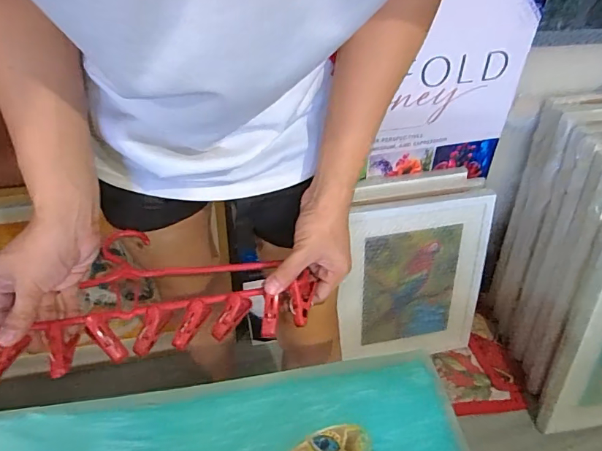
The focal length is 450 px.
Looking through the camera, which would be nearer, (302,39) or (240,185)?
(302,39)

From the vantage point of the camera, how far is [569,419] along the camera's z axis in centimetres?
125.7

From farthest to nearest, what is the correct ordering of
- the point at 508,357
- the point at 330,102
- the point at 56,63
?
the point at 508,357, the point at 330,102, the point at 56,63

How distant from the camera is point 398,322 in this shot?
41.87 inches

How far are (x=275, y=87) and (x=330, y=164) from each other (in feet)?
0.517

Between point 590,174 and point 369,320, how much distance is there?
1.762 ft

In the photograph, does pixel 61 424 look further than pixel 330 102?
No

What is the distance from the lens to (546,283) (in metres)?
1.030

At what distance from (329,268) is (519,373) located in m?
0.885

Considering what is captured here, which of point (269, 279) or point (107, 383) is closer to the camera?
point (269, 279)

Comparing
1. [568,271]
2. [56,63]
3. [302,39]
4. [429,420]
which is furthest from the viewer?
[568,271]

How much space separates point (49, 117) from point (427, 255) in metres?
0.826

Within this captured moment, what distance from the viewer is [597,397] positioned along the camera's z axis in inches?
39.27

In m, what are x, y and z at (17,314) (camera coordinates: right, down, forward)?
(-0.254, 0.080, 0.399)

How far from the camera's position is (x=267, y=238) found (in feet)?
1.860

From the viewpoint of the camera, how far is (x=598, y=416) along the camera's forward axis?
1.224 metres

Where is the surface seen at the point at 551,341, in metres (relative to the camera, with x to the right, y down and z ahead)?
(0.566, 0.263, 1.021)

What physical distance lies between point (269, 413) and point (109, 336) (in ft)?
0.566

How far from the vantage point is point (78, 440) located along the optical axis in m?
0.376

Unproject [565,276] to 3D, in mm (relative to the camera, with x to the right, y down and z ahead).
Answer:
(563, 108, 966)

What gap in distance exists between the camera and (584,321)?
896 millimetres

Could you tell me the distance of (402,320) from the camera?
1.066 meters

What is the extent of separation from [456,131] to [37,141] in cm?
81.6
